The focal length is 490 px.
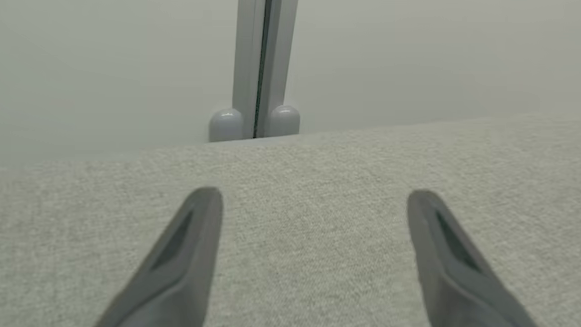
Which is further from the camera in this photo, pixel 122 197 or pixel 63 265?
pixel 122 197

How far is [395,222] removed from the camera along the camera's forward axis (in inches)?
8.54

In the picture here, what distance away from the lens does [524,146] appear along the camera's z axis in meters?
0.298

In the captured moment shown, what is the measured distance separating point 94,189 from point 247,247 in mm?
86

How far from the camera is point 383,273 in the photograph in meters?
0.186

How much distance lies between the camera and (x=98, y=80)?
1.637 feet

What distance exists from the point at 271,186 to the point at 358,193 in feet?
0.140

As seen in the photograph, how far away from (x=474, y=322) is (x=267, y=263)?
12.6cm

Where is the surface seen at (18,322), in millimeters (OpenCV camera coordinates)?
(-86, 51, 160)

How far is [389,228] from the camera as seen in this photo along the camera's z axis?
8.36 inches

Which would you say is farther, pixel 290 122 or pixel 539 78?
pixel 539 78

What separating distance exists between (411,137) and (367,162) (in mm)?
51

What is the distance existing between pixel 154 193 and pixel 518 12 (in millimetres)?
602

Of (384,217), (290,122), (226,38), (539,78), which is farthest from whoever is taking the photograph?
(539,78)

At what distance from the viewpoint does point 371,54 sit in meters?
0.603

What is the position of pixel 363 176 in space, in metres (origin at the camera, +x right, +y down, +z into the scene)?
(0.038, 0.007, 0.255)

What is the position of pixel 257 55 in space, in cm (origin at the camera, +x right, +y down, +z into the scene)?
(-3.6, -11.9, 54.9)

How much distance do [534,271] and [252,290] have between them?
0.112 metres

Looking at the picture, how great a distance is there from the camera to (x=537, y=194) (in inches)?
9.64

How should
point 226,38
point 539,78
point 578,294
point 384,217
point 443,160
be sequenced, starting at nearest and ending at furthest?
point 578,294 < point 384,217 < point 443,160 < point 226,38 < point 539,78

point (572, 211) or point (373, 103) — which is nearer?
point (572, 211)

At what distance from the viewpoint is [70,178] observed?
9.59 inches

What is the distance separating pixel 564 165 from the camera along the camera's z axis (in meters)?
0.277
